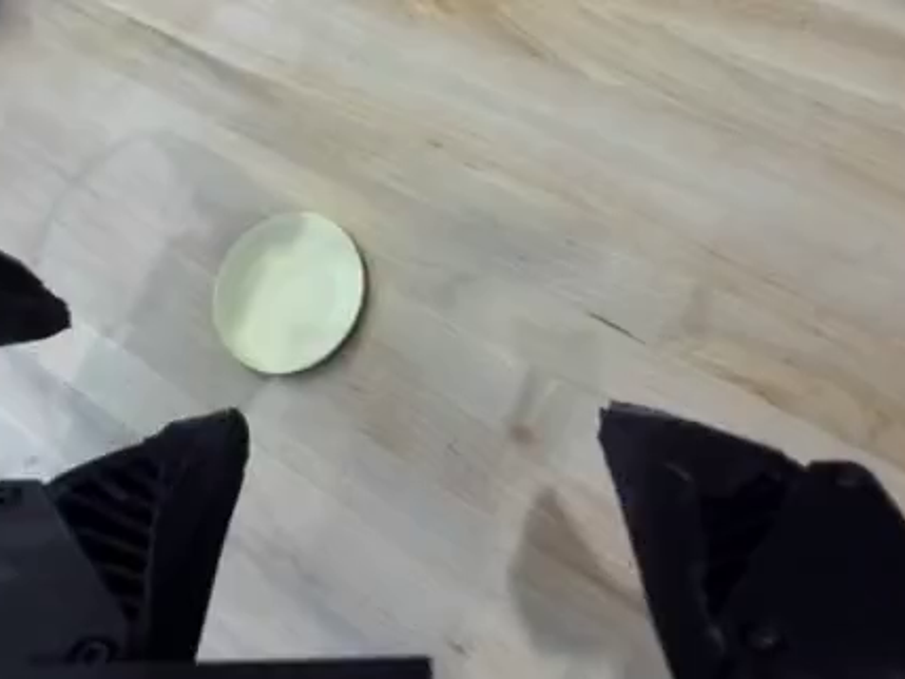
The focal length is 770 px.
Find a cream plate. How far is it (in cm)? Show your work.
Position in the image: (290, 294)
Edges: (231, 351), (347, 235)
Size in pixels = √((347 − 231)² + (351 − 235)²) = 164 px
Real size ≈ 11.5 cm
Depth = focal length × real size ÷ size in pixels = 770 × 11.5 ÷ 164 = 54.0 cm
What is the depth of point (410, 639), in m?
0.461
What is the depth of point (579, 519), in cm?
44.4
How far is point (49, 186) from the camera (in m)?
0.633
